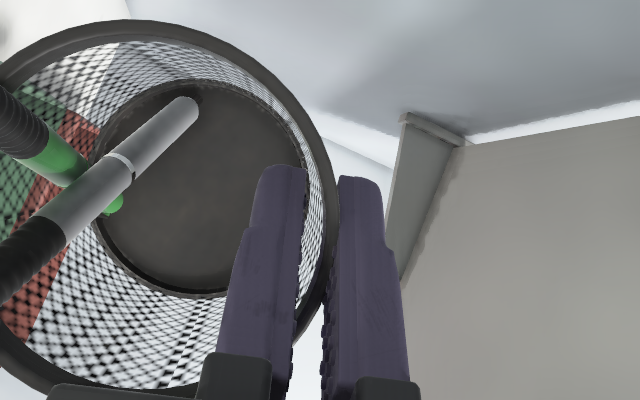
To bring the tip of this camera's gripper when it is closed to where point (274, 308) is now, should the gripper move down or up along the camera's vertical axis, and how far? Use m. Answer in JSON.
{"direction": "down", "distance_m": 0.020}

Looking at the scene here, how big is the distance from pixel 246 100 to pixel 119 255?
0.247 ft

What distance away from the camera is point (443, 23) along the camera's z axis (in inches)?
15.14

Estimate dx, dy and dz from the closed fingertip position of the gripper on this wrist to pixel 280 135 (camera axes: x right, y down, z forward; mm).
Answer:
(-15, -24, 71)

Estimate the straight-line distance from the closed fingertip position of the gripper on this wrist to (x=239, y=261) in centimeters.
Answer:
3.7

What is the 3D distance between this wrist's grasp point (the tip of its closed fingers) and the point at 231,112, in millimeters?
83

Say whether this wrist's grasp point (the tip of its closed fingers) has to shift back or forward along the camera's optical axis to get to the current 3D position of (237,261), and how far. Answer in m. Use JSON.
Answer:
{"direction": "back", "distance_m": 0.032}

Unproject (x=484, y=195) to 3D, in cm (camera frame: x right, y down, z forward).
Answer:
(16.2, -0.4, 51.9)

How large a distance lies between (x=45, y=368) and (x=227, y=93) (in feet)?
0.386

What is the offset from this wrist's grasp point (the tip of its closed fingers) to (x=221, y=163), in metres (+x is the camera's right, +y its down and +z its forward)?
(-0.037, -0.013, 0.070)

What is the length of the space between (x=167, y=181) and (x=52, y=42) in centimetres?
10.1

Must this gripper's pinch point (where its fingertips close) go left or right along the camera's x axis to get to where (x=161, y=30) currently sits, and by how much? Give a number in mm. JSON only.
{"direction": "left", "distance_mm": 31}

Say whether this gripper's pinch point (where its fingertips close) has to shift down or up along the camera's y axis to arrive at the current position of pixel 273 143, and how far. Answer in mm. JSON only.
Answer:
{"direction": "up", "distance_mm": 21}

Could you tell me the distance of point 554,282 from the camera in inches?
14.89

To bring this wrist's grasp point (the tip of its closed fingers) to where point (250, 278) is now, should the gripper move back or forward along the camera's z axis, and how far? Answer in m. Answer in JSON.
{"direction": "back", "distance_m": 0.035}

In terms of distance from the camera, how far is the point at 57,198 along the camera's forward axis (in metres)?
0.123

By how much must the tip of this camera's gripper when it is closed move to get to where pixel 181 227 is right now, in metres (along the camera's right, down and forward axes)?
(-0.053, 0.011, 0.071)

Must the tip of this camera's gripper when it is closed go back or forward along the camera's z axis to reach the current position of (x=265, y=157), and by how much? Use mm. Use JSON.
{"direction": "forward", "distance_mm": 72}

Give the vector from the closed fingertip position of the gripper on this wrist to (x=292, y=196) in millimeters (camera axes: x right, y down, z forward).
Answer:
(-5, 0, -15)

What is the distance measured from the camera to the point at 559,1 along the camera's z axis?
12.05 inches
